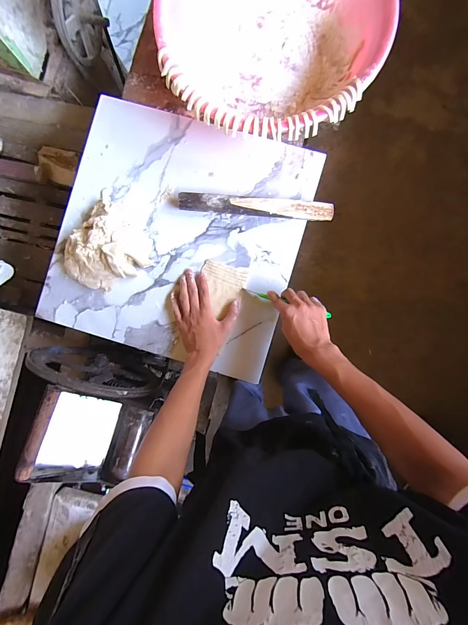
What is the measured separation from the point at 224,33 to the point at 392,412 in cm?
77.9

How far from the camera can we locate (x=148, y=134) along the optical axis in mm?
629

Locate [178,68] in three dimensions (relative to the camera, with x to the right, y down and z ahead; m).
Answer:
(-0.098, -0.427, 0.522)

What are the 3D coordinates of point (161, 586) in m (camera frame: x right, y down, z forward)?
(-0.056, 0.213, 0.232)

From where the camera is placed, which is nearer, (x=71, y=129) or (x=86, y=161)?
(x=86, y=161)

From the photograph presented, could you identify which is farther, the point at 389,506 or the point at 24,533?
the point at 24,533

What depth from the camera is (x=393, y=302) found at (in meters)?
1.534

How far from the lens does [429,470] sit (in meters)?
0.352

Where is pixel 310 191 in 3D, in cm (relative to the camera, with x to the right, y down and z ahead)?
(15.7, -24.9, 61.2)

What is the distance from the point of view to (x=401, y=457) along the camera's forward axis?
0.386 m

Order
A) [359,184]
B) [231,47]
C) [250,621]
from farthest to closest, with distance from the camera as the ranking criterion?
[359,184] > [231,47] > [250,621]

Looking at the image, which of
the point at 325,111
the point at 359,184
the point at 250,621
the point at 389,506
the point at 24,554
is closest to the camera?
the point at 250,621

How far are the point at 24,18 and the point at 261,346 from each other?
0.994m

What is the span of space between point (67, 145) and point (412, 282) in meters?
1.612

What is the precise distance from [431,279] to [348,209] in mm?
557

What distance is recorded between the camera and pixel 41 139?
37.72 inches

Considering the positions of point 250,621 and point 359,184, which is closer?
point 250,621

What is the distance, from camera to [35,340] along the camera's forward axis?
33.95 inches

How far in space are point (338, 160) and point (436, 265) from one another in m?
0.721

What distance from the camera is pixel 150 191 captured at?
0.626m

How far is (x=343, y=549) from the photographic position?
274mm

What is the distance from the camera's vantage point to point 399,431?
15.22 inches

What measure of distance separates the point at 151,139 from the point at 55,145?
0.594 m
